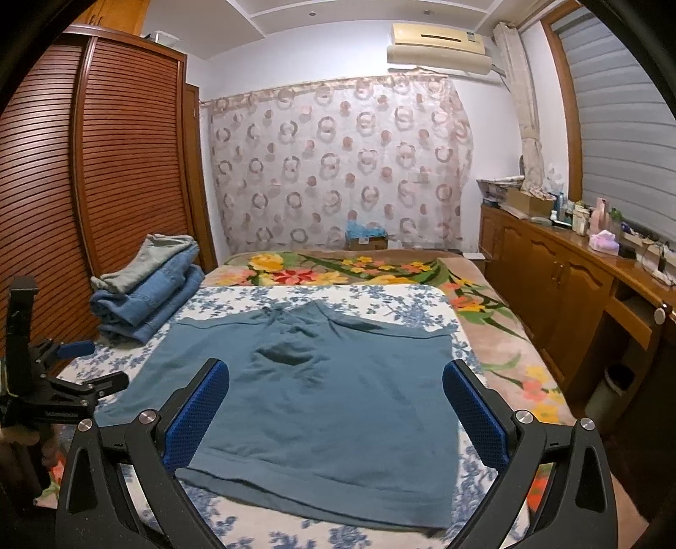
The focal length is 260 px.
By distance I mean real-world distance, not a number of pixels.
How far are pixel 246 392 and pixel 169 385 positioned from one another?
9.7cm

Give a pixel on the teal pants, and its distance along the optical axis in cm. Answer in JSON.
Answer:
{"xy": [320, 401], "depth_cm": 21.5}

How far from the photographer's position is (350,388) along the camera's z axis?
227 millimetres

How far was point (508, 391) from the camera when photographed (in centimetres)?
46.4

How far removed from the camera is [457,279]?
41.88 inches

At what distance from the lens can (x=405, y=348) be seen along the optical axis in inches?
10.79

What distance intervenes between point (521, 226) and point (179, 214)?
192.8 centimetres

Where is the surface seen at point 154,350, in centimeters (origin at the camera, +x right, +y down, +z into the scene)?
(-24.3, 8.1, 29.2)

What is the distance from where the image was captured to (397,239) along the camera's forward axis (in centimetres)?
195.9

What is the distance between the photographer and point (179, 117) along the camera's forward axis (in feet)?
3.316

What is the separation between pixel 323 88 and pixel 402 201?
43.50 inches

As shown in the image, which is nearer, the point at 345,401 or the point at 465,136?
the point at 345,401

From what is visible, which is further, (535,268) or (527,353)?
(535,268)

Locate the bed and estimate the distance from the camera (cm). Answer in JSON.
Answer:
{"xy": [400, 295], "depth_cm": 39.3}

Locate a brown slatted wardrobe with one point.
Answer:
[106,177]

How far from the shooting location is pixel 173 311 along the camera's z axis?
1.315ft

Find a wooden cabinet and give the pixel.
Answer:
[562,286]

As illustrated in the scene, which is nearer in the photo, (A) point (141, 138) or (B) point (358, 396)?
(B) point (358, 396)

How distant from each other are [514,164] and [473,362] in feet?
6.918

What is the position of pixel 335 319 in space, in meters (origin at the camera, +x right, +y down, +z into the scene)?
(0.003, 0.038, 0.340)

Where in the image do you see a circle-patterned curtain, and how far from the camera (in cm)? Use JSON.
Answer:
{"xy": [338, 164], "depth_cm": 182.8}

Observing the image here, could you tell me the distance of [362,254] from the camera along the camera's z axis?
1436 mm
